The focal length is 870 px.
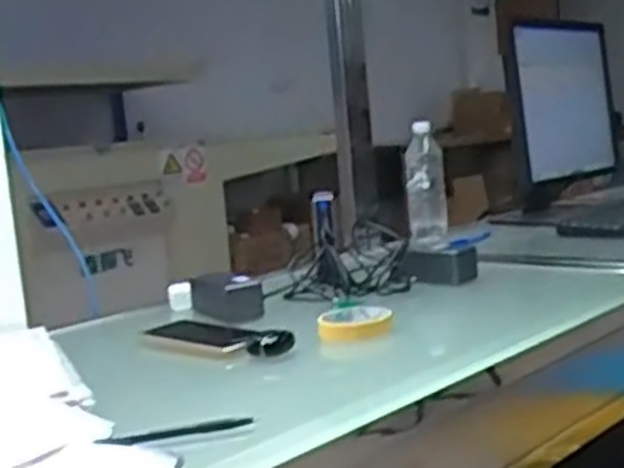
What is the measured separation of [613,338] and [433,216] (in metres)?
0.57

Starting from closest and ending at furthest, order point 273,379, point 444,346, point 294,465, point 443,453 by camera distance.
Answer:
point 294,465, point 443,453, point 273,379, point 444,346

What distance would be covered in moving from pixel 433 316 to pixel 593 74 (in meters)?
0.62

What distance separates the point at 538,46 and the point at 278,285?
2.289 ft

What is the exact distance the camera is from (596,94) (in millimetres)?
1695

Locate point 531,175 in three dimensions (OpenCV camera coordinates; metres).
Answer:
(0.391, -0.105, 1.533)

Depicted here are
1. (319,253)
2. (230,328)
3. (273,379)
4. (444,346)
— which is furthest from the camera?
(444,346)

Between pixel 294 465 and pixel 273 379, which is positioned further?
pixel 273 379

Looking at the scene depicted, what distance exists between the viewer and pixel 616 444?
128.0cm

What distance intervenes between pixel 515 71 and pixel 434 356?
0.52m

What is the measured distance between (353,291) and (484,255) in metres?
0.39

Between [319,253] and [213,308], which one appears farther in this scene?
[319,253]

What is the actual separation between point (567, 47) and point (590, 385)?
0.84 metres

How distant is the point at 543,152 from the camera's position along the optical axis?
5.075 feet

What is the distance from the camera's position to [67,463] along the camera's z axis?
0.67 m

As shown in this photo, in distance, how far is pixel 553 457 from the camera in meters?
0.94

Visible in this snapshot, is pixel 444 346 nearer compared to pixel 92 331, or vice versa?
pixel 92 331

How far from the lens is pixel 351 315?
1001 millimetres

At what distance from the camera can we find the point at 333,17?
1.42 metres

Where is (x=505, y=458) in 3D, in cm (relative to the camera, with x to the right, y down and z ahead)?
(19.5, 22.7, 86.9)

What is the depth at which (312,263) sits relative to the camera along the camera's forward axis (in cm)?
120.4

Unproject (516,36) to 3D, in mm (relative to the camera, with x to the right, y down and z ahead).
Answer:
(356, -344, 1494)

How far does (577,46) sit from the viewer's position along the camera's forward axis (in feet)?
5.38
